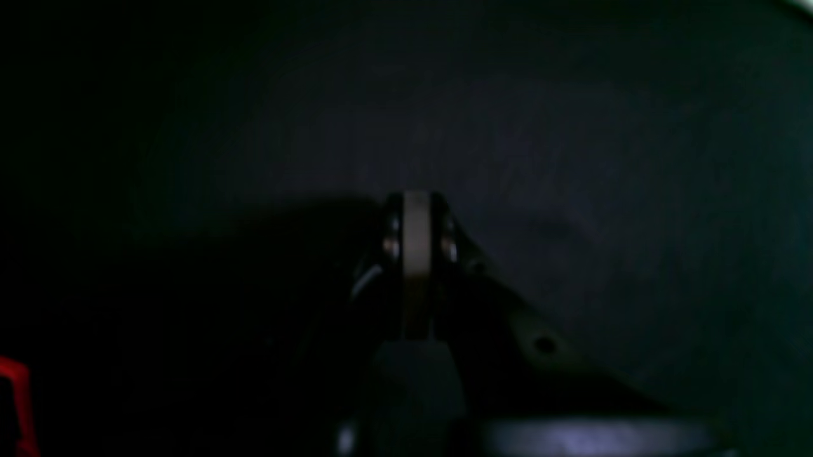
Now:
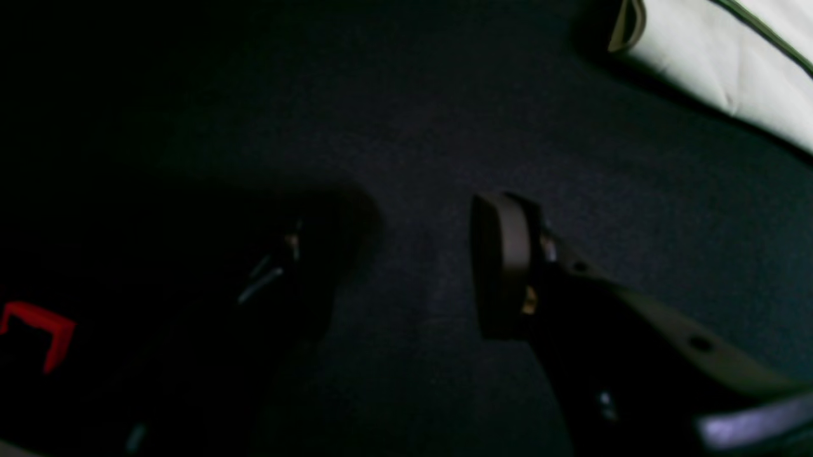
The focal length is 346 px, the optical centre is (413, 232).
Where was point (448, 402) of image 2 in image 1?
[414, 385]
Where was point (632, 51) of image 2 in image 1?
out of view
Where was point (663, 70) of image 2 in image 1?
out of view
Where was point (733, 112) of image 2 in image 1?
out of view
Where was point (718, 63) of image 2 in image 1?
out of view
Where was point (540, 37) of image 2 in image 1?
out of view
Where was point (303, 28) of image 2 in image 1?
out of view
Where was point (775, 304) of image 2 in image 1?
out of view
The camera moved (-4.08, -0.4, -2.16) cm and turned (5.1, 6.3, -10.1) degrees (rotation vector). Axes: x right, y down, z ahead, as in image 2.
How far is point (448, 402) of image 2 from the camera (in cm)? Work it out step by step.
In image 1: (414, 385)
Lens distortion: small
Without the rotation = (414, 385) rotated by (-5.1, -6.3, 10.1) degrees = (344, 419)
Disparity in x = 344 - 448 = -104 px
Pixels from centre = 344 - 413 = -69 px
Depth = (focal length × move right - pixels from centre × move ahead) / disparity = (346 × (-4.08) - (-69) × (-2.16)) / (-104) = (-1411.68 - 149.04) / (-104) = -1560.72 / (-104) = 15.0 cm
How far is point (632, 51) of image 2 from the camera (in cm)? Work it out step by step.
In image 1: out of view, so can't triangulate
Depth by eye ≈ 14.8 cm
